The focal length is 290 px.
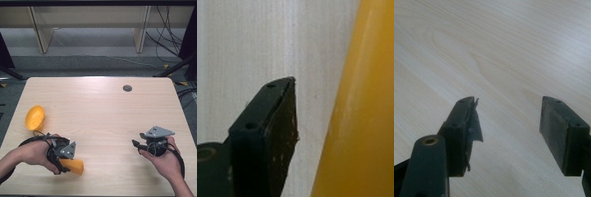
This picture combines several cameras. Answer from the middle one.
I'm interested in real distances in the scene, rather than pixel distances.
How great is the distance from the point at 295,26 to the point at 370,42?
0.081 m

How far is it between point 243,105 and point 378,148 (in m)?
0.099

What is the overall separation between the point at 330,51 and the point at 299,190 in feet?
0.254

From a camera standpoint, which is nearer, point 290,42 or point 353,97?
point 353,97

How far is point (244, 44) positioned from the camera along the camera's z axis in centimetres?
16.9

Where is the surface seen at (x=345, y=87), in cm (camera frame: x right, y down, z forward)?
(1.6, -0.3, 9.1)

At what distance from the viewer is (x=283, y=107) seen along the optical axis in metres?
0.088

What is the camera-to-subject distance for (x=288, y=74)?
163 mm

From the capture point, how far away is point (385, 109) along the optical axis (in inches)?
3.42

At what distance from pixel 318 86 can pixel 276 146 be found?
0.081 metres

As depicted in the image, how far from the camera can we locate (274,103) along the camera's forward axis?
0.278 feet

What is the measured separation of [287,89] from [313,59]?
0.067m

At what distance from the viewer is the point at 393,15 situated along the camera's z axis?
85 millimetres

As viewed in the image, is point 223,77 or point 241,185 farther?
point 223,77

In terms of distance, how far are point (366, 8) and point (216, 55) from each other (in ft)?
0.355

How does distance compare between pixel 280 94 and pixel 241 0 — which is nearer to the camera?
pixel 280 94

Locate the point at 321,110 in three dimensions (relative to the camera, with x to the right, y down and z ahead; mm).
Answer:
(14, 6, 159)

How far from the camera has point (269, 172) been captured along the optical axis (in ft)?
0.250

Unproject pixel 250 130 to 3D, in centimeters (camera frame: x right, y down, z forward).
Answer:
(-1.0, 0.7, 7.2)

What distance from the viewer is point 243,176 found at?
7.6 centimetres

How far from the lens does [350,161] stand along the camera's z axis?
0.297ft
